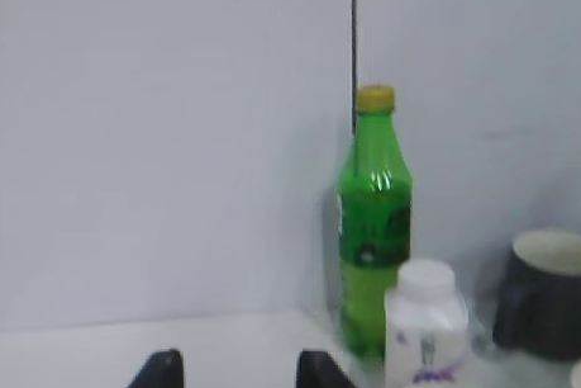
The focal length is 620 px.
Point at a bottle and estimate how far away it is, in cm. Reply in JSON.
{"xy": [375, 189], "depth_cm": 51.0}
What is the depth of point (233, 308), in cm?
65.3
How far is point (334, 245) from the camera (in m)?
0.625
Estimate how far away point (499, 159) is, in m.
0.597
